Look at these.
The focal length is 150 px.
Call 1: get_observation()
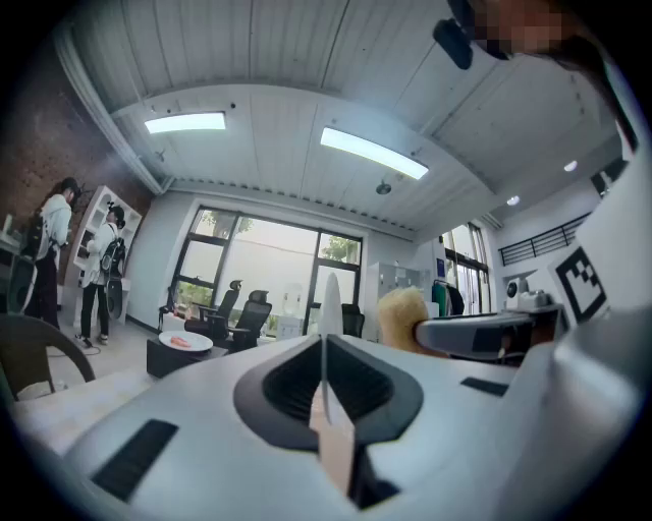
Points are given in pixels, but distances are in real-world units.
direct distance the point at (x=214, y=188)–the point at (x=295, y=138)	192 cm
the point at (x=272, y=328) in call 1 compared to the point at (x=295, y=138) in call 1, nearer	The point at (x=295, y=138) in call 1
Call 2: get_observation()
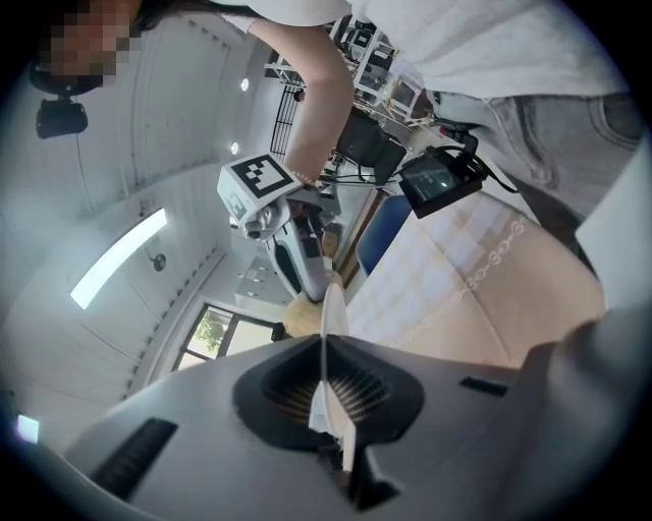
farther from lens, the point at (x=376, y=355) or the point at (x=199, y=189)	The point at (x=199, y=189)
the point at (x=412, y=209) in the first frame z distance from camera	248 cm
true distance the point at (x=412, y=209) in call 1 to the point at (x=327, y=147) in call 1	181 cm
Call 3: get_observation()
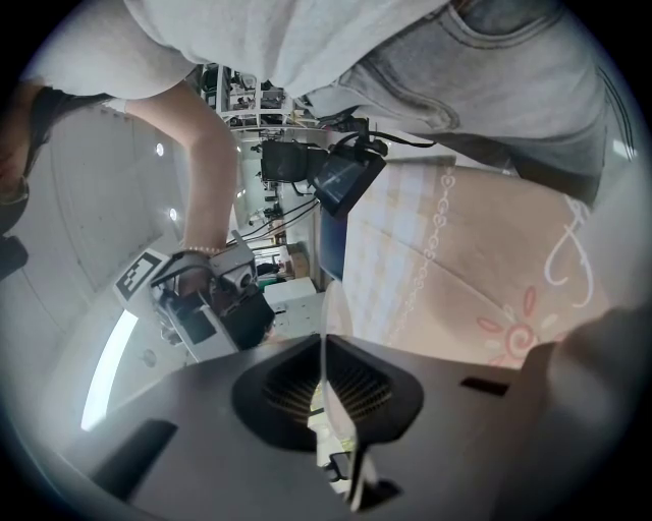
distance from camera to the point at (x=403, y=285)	31 cm
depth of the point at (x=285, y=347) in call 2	7 cm
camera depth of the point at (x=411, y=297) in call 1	14 cm
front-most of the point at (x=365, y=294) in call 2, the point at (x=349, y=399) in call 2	The point at (x=349, y=399) in call 2
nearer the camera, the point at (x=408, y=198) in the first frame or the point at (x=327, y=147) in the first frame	The point at (x=327, y=147) in the first frame
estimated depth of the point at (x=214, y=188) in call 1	241 cm
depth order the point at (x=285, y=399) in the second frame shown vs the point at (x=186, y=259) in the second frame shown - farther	The point at (x=186, y=259) in the second frame shown
